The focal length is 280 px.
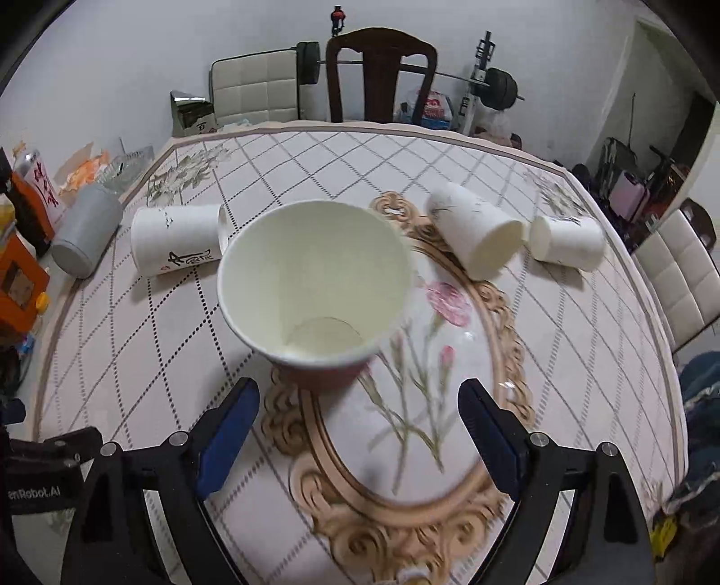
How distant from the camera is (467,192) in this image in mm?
247

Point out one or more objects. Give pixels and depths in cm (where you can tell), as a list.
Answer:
- red paper cup (315, 288)
- white paper cup (178, 245): 20.8 cm

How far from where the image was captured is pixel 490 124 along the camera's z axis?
1511mm

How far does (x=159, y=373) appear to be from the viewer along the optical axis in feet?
0.618

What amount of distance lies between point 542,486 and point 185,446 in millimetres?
100

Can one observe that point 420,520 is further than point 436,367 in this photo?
No

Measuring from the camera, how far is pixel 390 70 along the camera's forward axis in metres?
0.776

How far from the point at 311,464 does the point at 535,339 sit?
0.228m

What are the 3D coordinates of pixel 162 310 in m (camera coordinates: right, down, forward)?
(-0.188, 0.004, 0.221)

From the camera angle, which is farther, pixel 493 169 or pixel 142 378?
pixel 493 169

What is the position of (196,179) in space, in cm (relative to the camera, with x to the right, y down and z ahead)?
(-24.4, -19.2, 33.8)

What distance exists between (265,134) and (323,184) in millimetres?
220

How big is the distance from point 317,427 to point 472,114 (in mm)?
2257

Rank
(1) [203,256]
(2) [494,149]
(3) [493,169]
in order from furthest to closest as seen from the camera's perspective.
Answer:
(2) [494,149] → (3) [493,169] → (1) [203,256]

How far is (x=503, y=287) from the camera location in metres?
0.259

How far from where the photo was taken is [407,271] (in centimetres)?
12.2

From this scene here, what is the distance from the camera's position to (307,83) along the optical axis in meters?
1.351

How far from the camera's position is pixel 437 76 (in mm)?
1532
